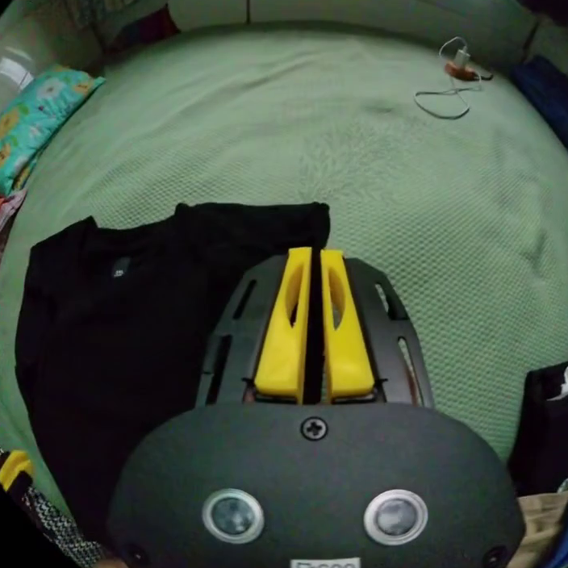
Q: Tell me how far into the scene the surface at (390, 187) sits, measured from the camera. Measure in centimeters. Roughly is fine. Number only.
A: 26
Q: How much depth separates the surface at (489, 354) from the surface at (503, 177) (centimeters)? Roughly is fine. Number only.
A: 7
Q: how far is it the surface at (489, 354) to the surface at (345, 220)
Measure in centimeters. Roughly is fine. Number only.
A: 24
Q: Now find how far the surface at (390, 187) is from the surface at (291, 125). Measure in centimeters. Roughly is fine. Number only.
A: 20
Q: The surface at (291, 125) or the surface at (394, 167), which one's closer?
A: surface at (394, 167)
